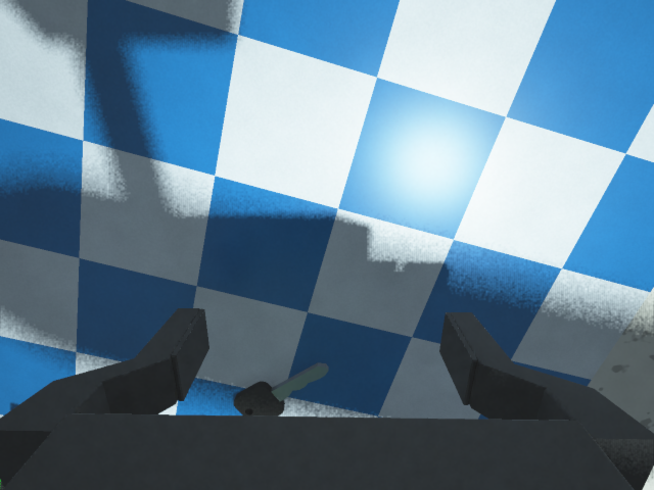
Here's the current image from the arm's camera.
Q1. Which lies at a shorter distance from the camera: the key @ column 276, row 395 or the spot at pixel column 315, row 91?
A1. The spot at pixel column 315, row 91.

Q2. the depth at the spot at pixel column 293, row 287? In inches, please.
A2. 6.2 inches.

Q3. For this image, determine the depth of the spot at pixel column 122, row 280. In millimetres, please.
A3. 157 millimetres.

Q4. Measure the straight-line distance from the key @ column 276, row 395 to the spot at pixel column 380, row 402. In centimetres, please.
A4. 5.2 centimetres.

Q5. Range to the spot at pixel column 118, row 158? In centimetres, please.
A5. 13.9 centimetres.

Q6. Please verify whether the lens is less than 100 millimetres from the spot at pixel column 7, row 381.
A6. No.

